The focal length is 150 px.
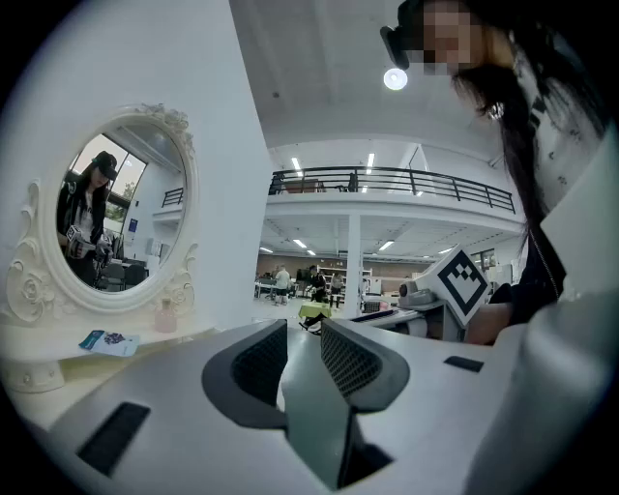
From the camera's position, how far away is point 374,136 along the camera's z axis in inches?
120.06

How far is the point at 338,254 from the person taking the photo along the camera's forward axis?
5.69 metres

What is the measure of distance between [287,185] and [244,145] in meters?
2.82

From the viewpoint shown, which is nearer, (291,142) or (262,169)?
(262,169)

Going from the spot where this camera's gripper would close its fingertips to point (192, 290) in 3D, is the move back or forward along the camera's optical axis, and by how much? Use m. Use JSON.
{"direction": "forward", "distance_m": 0.394}

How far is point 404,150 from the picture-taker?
3650mm

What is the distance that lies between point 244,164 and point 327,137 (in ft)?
11.76

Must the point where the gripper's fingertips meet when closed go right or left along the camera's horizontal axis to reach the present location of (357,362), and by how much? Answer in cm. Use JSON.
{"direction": "right", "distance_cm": 2.1}

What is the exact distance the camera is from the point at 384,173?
124.76 inches

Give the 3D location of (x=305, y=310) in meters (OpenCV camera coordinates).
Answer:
(-0.060, 1.446, 3.136)

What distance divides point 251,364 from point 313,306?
3301mm

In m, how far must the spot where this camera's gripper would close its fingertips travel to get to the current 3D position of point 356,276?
2.55

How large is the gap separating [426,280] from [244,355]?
19.1 cm

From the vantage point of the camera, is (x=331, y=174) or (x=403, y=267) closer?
(x=331, y=174)

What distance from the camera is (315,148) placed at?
4178 millimetres

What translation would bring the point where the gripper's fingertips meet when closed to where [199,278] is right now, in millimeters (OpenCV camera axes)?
(-483, 88, 440)

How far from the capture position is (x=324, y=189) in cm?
329.6

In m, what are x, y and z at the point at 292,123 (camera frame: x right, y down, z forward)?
(-0.381, -3.107, 3.003)

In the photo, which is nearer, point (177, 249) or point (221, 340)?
point (221, 340)

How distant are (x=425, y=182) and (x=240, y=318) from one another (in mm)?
4446

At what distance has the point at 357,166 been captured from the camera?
10.099 ft

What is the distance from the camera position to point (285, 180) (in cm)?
356.1

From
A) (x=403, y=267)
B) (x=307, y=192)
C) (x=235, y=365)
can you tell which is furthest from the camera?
(x=403, y=267)

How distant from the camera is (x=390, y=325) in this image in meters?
0.13

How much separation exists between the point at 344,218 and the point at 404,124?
2.83m

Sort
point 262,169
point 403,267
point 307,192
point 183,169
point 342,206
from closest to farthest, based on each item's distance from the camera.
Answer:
1. point 183,169
2. point 262,169
3. point 342,206
4. point 307,192
5. point 403,267

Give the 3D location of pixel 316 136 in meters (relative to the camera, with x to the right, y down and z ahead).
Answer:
(0.238, -2.941, 3.344)
